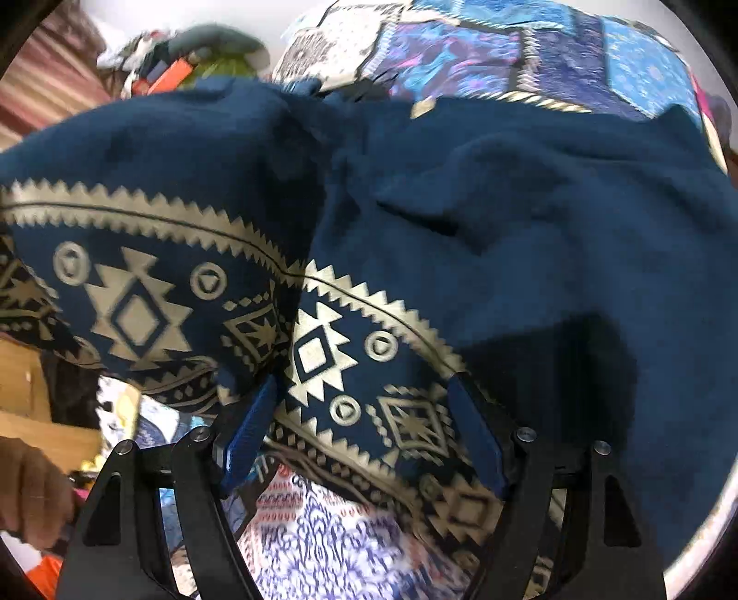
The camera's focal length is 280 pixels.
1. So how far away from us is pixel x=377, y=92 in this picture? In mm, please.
216 mm
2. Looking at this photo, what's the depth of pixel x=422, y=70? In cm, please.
18.6 cm
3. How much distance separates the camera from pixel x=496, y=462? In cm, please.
6.0 cm
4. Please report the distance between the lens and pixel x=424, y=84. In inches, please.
7.0 in
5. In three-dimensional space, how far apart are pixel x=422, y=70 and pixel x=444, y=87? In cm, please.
5.2 cm
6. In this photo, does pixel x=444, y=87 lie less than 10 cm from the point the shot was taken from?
no
